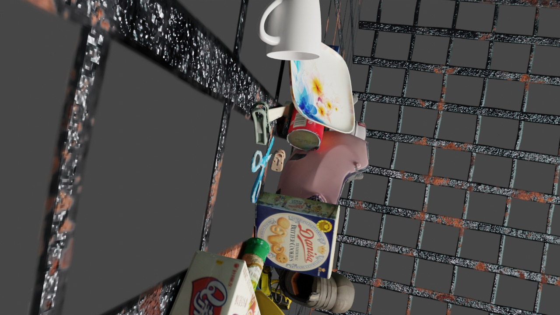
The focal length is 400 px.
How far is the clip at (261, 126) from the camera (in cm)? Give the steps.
Edge pixels: (259, 101), (260, 144)
Actual size across the line of sight ≈ 6.6 cm
Apparent size = √((260 − 259)² + (144 − 101)²) = 43 px
Depth = focal length × actual size ÷ apparent size = 400 × 6.6 ÷ 43 = 61.4 cm
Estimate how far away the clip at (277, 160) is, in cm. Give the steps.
Edge pixels: (281, 149), (275, 171)
Actual size across the line of sight ≈ 4.4 cm
Apparent size = √((281 − 275)² + (171 − 149)²) = 23 px
Depth = focal length × actual size ÷ apparent size = 400 × 4.4 ÷ 23 = 76.5 cm
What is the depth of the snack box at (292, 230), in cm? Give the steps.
Edge pixels: (255, 226), (336, 241)
Actual size across the line of sight ≈ 14.8 cm
Apparent size = √((336 − 255)² + (241 − 226)²) = 82 px
Depth = focal length × actual size ÷ apparent size = 400 × 14.8 ÷ 82 = 72.2 cm
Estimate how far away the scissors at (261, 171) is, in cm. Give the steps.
Edge pixels: (272, 136), (251, 202)
Actual size across the line of sight ≈ 11.9 cm
Apparent size = √((272 − 251)² + (202 − 136)²) = 69 px
Depth = focal length × actual size ÷ apparent size = 400 × 11.9 ÷ 69 = 69.0 cm
